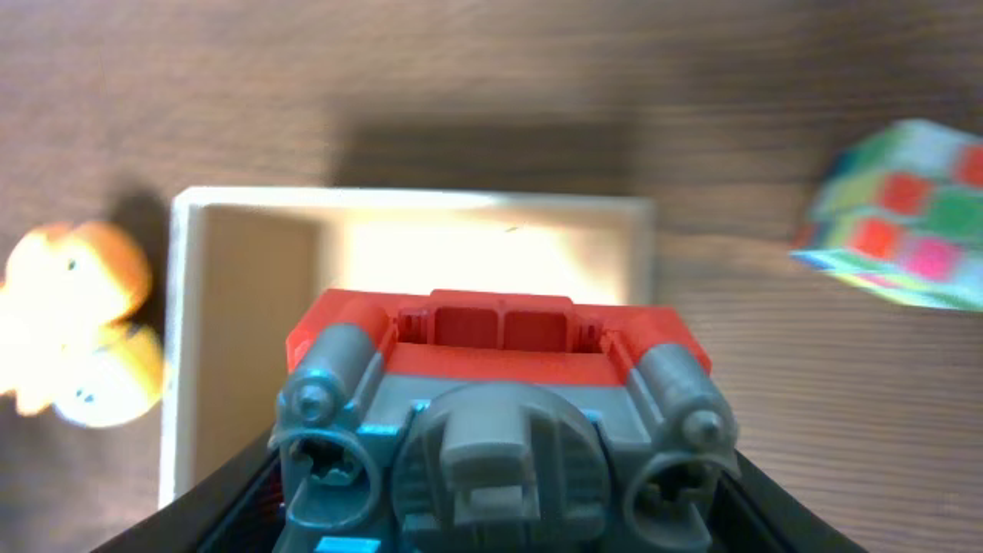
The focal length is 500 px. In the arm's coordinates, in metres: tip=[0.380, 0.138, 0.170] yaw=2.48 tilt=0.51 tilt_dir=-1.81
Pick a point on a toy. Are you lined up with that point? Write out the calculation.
Toy: pixel (83, 360)
Spot straight below the gripper: (485, 457)
Gap right in the image: about -0.273 m
Gap up in the image: about -0.010 m, after correcting for the viewing angle (in raw pixels, the point is above the landing spot)
Image right, in the arm's axes = (cos(yaw), sin(yaw)) = (cos(2.48), sin(2.48)) = (-0.789, 0.614)
Image up, in the arm's axes = (-sin(yaw), cos(yaw)) = (-0.614, -0.789)
Move = gap right * image right + gap up * image up = -0.273 * (-0.789, 0.614) + (-0.010) * (-0.614, -0.789) = (0.222, -0.160) m
Target = tip + move = (0.380, 0.138) + (0.222, -0.160) = (0.602, -0.022) m
Distance to move = sqrt(0.222^2 + (-0.160)^2) = 0.274 m
Lined up (within 0.02 m)? 0.274 >= 0.02, so no
